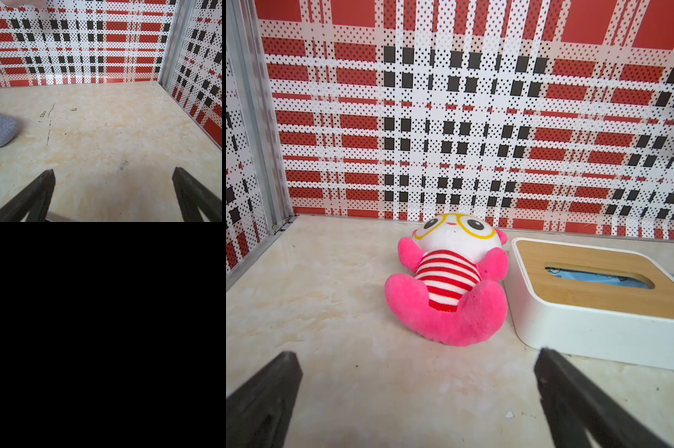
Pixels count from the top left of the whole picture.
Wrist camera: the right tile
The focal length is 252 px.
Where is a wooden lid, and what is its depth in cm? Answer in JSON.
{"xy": [605, 306], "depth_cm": 24.8}
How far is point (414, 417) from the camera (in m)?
0.21
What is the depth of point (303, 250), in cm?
40.8
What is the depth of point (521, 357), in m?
0.27
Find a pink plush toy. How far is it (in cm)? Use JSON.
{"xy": [445, 287], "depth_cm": 25.2}
